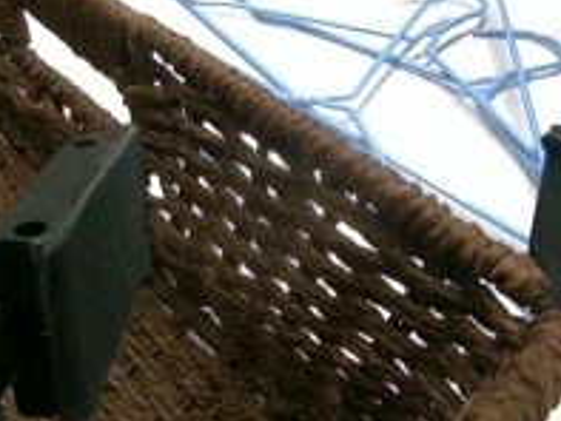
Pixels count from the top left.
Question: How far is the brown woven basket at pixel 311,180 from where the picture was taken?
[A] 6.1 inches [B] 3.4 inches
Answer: A

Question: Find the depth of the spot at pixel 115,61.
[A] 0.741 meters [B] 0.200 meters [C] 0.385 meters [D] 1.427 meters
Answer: B

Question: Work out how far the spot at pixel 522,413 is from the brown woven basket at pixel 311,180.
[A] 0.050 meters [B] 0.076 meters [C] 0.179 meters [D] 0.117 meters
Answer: B

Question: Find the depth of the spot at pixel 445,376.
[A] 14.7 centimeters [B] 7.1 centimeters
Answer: A

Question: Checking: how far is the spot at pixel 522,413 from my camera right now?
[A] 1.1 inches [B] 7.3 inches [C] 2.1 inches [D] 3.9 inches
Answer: D

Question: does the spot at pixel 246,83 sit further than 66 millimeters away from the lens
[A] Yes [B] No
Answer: A

